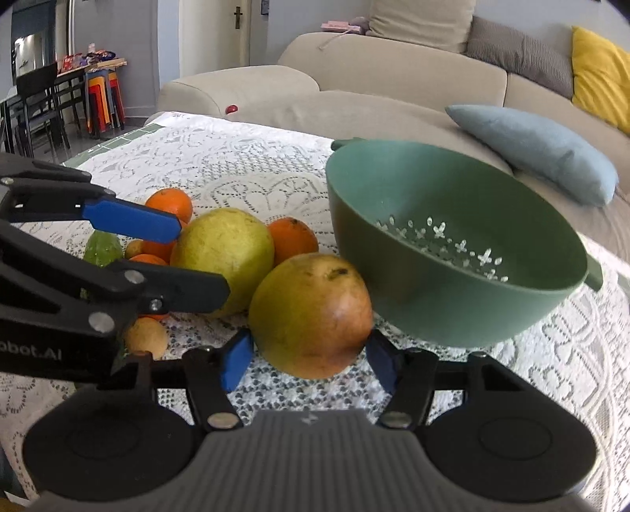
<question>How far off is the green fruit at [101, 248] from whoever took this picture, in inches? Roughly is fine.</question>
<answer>7 inches</answer>
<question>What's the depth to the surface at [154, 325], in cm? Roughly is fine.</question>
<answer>15 centimetres</answer>
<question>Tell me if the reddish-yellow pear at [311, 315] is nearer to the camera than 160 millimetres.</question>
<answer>yes</answer>
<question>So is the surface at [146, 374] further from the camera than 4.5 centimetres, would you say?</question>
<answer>yes</answer>
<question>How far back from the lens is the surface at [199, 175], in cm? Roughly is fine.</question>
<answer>35 centimetres</answer>
